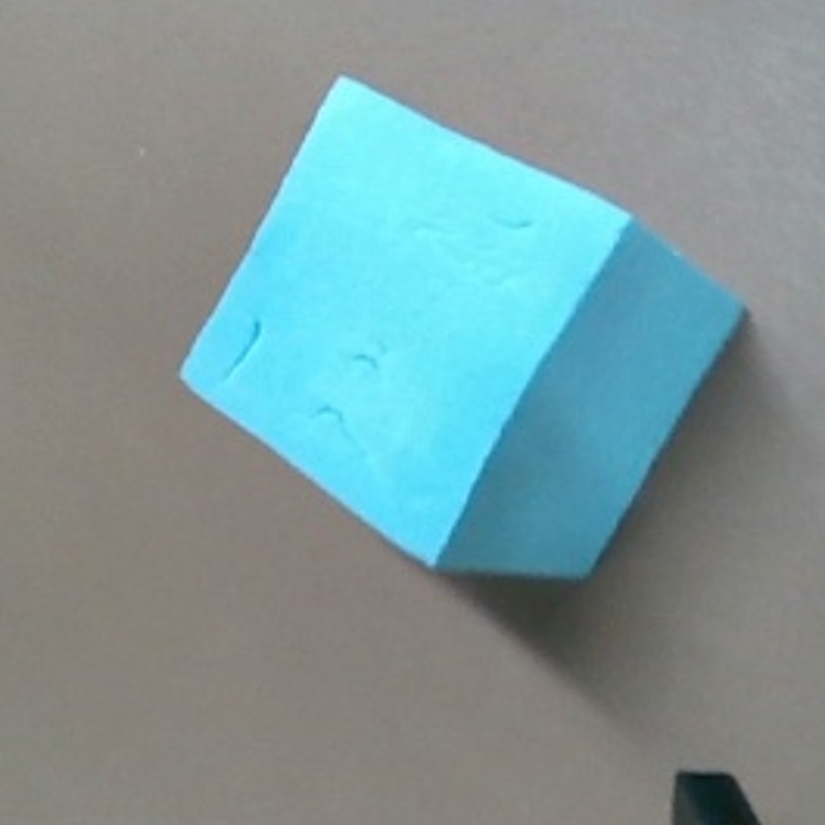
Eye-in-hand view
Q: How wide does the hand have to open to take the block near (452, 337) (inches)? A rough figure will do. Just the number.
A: 3
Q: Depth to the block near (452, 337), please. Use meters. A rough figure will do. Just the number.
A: 0.19
